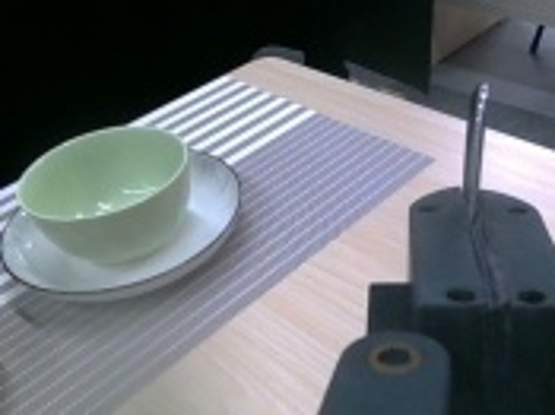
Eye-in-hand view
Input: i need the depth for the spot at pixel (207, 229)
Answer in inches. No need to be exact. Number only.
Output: 22
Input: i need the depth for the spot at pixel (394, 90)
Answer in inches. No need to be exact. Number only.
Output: 73
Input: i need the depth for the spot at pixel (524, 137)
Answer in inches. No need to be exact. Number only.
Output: 69
